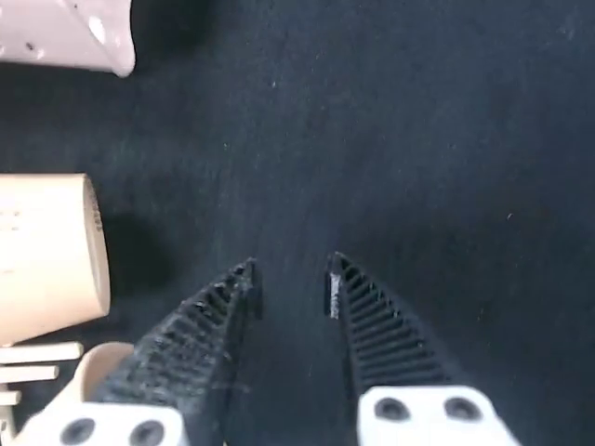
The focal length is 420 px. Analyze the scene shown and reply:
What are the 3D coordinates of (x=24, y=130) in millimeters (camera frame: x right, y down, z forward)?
(-118, -38, 187)

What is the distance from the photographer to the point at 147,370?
0.090 m

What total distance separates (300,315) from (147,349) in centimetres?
9.7

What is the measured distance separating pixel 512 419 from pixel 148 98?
0.701 feet

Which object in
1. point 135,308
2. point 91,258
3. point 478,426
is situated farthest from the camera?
point 135,308

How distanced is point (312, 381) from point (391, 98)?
0.131m

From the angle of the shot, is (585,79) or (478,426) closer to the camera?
(478,426)

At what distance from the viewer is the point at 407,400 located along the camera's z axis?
8.0 centimetres

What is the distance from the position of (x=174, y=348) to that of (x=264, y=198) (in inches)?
3.99

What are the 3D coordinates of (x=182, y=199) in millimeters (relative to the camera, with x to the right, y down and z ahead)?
(-49, -8, 187)

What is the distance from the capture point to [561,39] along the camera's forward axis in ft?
0.658

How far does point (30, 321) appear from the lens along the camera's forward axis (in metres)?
0.135

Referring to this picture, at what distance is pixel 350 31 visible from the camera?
0.197 m

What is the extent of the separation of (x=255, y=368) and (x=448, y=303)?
0.089m

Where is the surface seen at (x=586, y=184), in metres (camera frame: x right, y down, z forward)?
(0.135, -0.015, 0.194)

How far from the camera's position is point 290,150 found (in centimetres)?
19.1

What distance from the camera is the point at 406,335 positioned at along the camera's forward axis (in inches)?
3.95

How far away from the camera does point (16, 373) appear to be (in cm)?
15.8

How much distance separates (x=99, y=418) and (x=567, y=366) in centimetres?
19.2

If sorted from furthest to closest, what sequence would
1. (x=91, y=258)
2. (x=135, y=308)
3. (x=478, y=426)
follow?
(x=135, y=308)
(x=91, y=258)
(x=478, y=426)

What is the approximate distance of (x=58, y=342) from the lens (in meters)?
0.179

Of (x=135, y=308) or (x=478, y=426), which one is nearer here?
(x=478, y=426)
